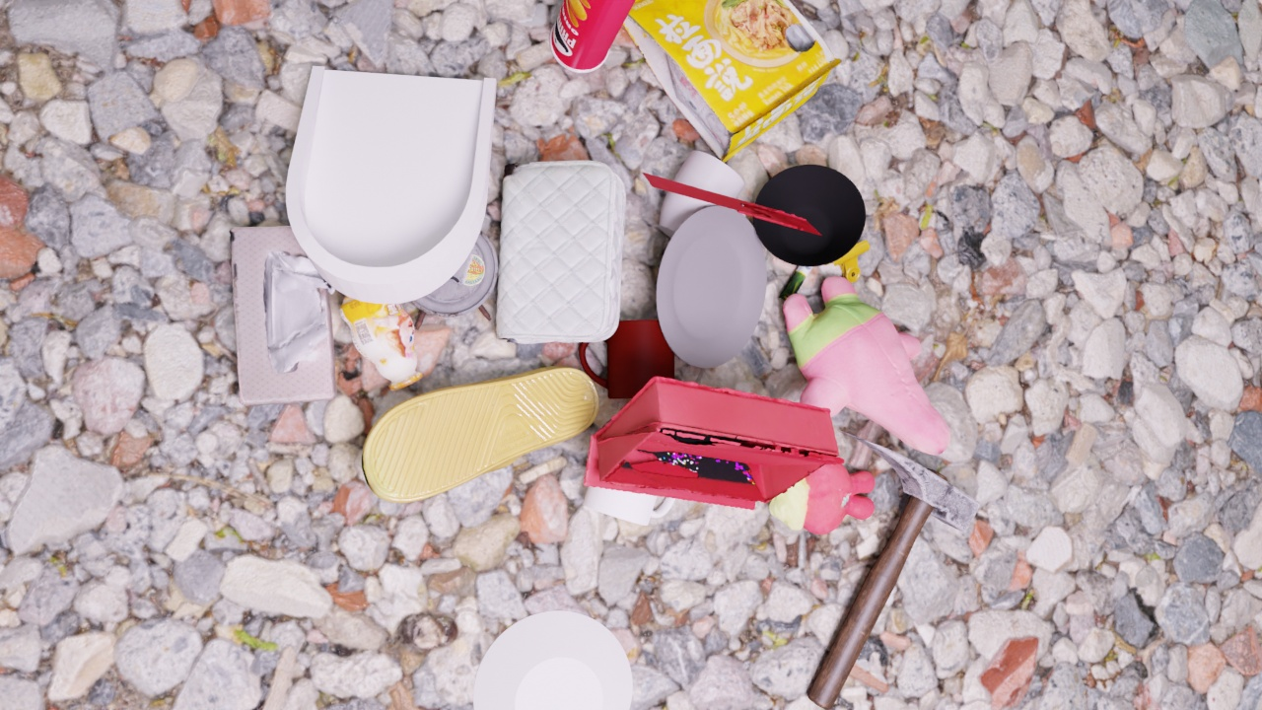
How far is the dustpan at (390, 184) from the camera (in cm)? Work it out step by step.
Edges: (390, 73), (390, 303)
Physical span ≈ 22.9 cm
Span in pixels = 303 - 73 = 230 px
Focal length ≈ 900 px
Depth = focal length · physical span / span in pixels = 900 · 22.9 / 230 = 89.6 cm
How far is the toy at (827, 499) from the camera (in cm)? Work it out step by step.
Edges: (774, 517), (875, 478)
Physical span ≈ 12.4 cm
Span in pixels = √((875 - 774)² + (517 - 478)²) = 108 px
Depth = focal length · physical span / span in pixels = 900 · 12.4 / 108 = 103.3 cm
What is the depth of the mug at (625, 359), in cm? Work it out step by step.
Edges: (585, 373), (663, 335)
Physical span ≈ 9.5 cm
Span in pixels = √((663 - 585)² + (373 - 335)²) = 87 px
Depth = focal length · physical span / span in pixels = 900 · 9.5 / 87 = 98.3 cm
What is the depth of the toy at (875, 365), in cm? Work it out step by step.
Edges: (782, 305), (948, 445)
Physical span ≈ 24.2 cm
Span in pixels = √((948 - 782)² + (445 - 305)²) = 217 px
Depth = focal length · physical span / span in pixels = 900 · 24.2 / 217 = 100.4 cm
